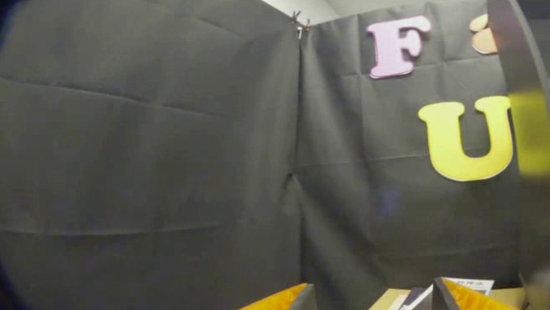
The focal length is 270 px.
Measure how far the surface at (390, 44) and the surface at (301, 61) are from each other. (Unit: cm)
44.2 cm
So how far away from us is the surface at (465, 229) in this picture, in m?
0.728 m
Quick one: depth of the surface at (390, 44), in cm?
101.2 cm
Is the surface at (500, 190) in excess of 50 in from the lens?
no
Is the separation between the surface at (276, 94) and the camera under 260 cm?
yes
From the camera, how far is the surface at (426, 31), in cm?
92.2 cm
